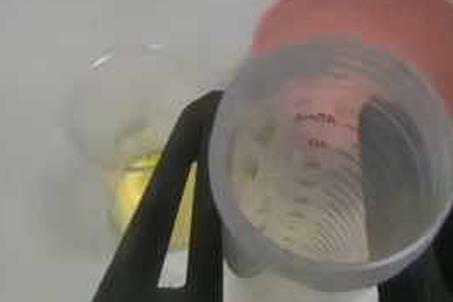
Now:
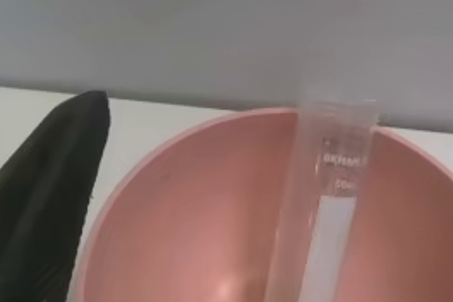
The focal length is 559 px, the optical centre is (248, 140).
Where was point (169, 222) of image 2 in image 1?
[289, 42]
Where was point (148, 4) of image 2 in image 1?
out of view
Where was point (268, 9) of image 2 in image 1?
out of view
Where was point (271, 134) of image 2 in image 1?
out of view
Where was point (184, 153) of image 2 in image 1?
out of view
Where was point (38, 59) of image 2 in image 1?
out of view
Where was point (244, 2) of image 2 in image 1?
out of view
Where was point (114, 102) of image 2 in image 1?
out of view
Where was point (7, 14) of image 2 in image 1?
out of view
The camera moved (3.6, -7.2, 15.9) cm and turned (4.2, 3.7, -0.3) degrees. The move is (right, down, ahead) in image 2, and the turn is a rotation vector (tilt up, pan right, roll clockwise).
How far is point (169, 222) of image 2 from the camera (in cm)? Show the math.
In image 1: (289, 42)
Lens distortion: small
Without the rotation = (289, 42) rotated by (-4.2, -3.7, 0.3) degrees = (253, 84)
Shift in y = 84 - 222 = -138 px
Pixels from centre = 84 - 140 = -56 px
Depth = (focal length · move down - pixels from centre · move ahead) / shift = (559 · (-7.2) - (-56) · 15.9) / (-138) = (-4024.8 - (-890.4)) / (-138) = -3134.4 / (-138) = 22.7 cm
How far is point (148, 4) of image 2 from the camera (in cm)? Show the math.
In image 1: out of view, so can't triangulate
Estimated depth ≈ 27.1 cm
